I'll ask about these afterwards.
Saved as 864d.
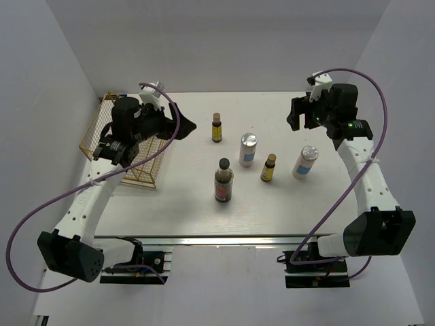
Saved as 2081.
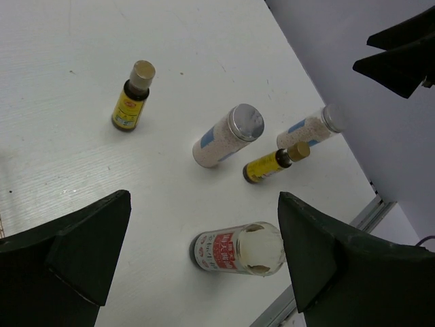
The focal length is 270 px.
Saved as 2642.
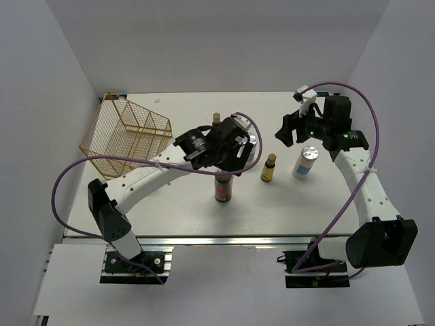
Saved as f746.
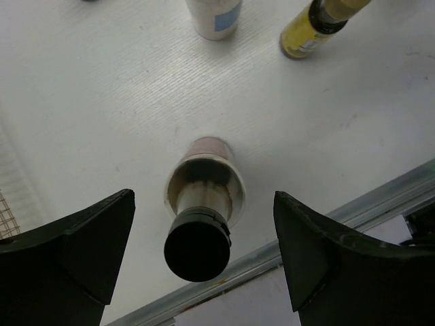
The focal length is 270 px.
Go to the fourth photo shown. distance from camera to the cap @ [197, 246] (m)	0.127
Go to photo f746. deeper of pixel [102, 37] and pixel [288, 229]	pixel [102, 37]
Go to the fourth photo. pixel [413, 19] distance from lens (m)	0.331
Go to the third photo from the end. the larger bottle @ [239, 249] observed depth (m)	0.329
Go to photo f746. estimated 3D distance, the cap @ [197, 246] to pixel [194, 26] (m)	0.293
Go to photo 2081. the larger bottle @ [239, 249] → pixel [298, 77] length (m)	0.573
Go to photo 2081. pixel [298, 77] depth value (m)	0.736
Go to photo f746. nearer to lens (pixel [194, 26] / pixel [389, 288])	pixel [389, 288]
